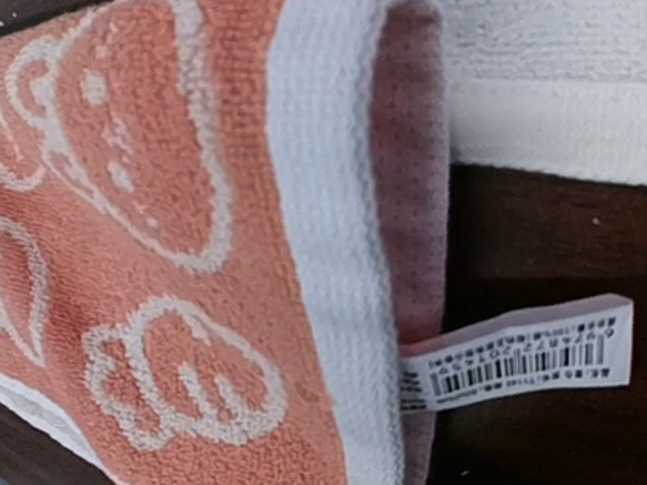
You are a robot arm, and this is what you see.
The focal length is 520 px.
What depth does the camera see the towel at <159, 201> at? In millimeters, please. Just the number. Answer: 89
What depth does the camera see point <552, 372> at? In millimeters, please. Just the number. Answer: 72
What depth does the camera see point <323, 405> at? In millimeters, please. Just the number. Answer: 84
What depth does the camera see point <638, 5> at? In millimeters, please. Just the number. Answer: 58
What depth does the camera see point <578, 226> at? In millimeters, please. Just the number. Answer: 70
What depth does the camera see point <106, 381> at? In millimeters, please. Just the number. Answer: 120
